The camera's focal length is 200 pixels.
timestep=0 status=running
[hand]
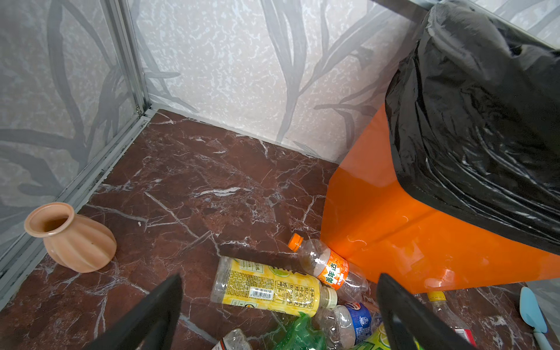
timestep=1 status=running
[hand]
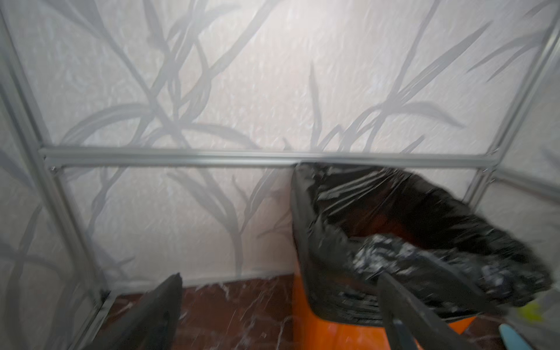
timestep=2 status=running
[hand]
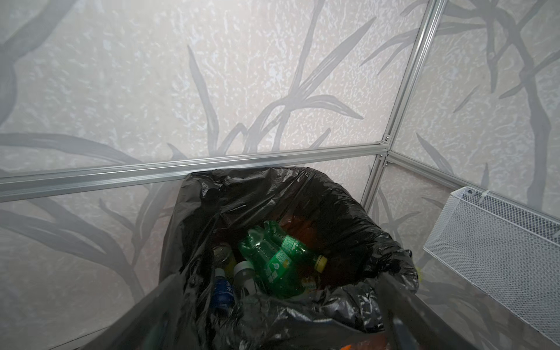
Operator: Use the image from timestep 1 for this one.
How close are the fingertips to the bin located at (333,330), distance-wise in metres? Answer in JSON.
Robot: {"value_m": 0.278}
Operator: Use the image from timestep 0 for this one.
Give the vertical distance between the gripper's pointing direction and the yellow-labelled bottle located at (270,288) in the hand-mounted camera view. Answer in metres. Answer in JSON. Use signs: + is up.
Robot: {"up_m": -0.197}
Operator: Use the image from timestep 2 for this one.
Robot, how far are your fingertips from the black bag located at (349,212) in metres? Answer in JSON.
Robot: {"value_m": 0.285}
